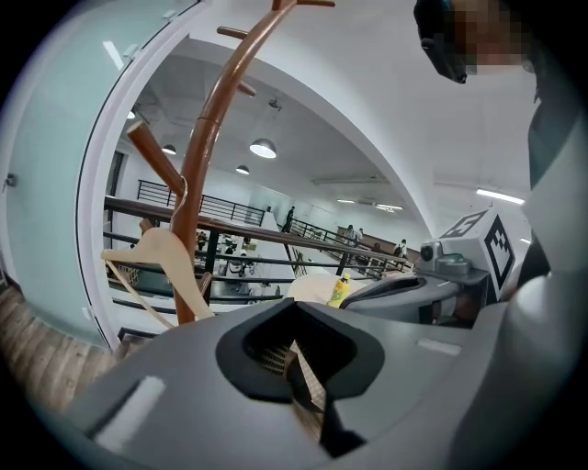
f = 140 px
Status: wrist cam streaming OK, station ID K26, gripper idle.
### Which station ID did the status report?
K26

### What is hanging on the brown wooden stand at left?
A light wooden clothes hanger is hanging on it.

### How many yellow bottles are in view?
One

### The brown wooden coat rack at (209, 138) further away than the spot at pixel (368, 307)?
Yes

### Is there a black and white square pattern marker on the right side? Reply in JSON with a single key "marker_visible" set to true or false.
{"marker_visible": true}

